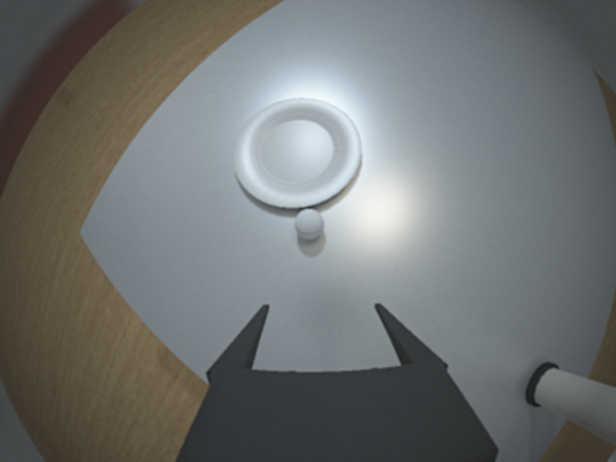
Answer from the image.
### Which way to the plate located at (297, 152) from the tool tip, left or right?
left

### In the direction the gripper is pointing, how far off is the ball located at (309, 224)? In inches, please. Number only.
5.3

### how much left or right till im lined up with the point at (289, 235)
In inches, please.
left: 1.5

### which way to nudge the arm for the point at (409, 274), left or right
right

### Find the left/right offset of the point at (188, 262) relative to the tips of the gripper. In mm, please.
left: 200

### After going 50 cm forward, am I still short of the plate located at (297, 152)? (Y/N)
N.

